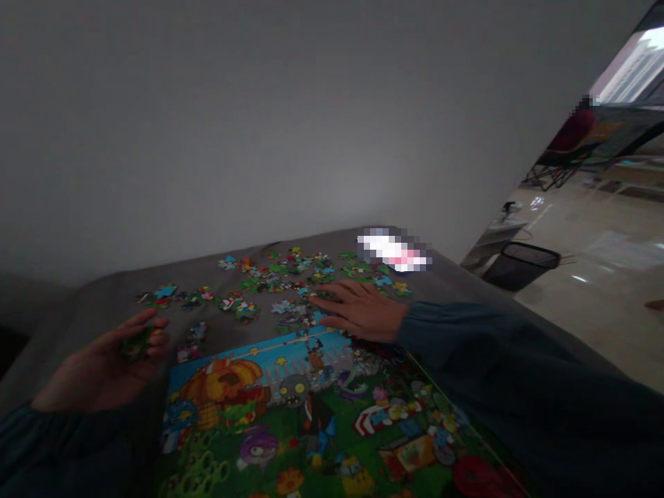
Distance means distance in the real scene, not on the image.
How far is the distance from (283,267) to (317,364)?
231 millimetres

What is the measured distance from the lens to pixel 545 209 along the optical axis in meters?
3.723

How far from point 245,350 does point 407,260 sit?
1.191 ft

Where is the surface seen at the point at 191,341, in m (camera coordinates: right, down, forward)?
(-0.195, 0.170, 0.288)

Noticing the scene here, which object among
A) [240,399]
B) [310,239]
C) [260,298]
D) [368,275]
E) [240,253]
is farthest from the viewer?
[310,239]

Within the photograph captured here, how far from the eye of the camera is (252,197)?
19.78 inches

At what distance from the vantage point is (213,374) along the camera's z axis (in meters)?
0.253

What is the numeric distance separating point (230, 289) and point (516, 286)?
157.1 cm

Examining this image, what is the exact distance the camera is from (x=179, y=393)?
233mm

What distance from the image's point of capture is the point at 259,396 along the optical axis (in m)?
0.238

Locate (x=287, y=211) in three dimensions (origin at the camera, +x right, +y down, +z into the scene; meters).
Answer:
(-0.109, -0.118, 0.518)

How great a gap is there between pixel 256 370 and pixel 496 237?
61.38 inches

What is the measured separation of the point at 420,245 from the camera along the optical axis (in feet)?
1.589

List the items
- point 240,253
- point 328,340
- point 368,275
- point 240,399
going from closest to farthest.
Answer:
point 240,399, point 328,340, point 368,275, point 240,253

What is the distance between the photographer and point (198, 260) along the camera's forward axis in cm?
45.2

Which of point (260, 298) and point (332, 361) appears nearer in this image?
point (332, 361)

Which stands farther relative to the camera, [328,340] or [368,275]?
[368,275]

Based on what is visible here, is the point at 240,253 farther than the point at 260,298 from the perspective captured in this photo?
Yes

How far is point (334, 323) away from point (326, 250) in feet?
0.743

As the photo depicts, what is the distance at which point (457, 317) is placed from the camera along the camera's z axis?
252 millimetres

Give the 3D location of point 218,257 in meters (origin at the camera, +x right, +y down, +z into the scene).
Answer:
(-0.249, 0.023, 0.460)

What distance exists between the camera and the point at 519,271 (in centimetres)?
134.6

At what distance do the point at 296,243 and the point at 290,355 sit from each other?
30.6 centimetres
